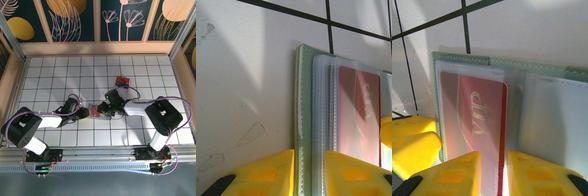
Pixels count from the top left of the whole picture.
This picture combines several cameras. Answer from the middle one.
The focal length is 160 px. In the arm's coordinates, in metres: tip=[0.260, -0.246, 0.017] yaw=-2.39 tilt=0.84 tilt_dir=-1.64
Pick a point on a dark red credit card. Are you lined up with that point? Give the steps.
Dark red credit card: pixel (358, 110)
Spot straight below the gripper: (307, 157)
Offset right in the image ≈ 0.039 m
Offset up in the image ≈ 0.027 m
Image right, in the arm's axes = (cos(yaw), sin(yaw)) = (cos(-2.39), sin(-2.39)) = (-0.731, -0.683)
Image up, in the arm's axes = (-sin(yaw), cos(yaw)) = (0.683, -0.731)
Move = offset right · image right + offset up · image up = 0.039 · (-0.731, -0.683) + 0.027 · (0.683, -0.731) = (-0.010, -0.046) m
New position = tip + move = (0.260, -0.246) + (-0.010, -0.046) = (0.250, -0.292) m
Length of the move = √((-0.010)² + (-0.046)²) = 0.047 m
Lined up (within 0.02 m)? 0.047 ≥ 0.02, so no
